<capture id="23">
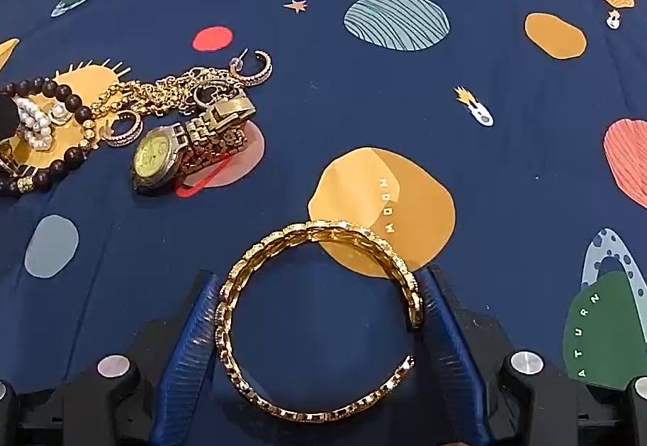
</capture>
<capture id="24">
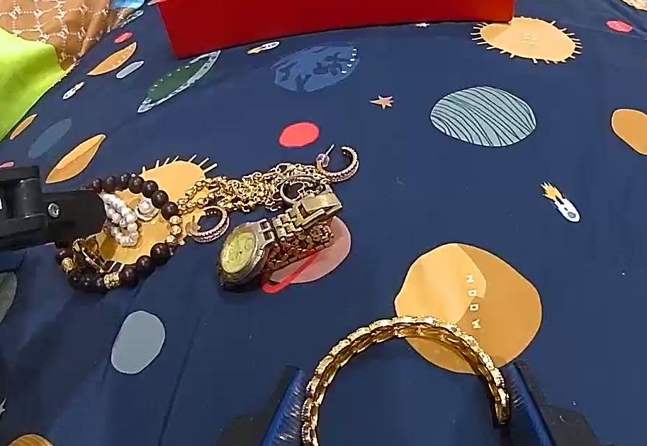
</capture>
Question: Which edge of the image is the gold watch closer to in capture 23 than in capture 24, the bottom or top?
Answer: top

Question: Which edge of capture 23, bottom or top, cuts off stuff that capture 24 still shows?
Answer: top

